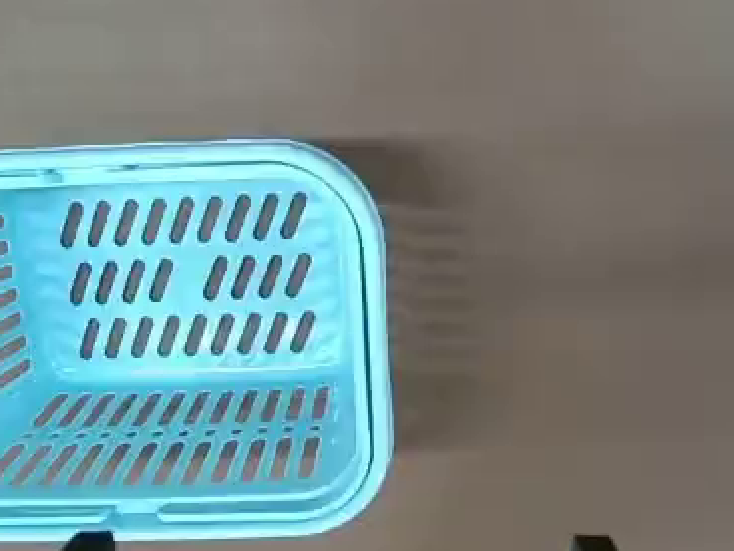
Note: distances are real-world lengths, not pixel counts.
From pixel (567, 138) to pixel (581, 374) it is 19.0 centimeters.
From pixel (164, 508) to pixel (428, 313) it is 24.8 centimeters.
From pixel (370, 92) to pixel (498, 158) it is 10.6 centimeters.
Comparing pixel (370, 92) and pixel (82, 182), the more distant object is pixel (370, 92).
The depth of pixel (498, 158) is 57.9 centimeters.
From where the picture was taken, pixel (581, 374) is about 61.8 centimeters away.
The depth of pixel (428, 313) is 61.2 centimeters.
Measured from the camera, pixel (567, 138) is 57.2 centimeters away.
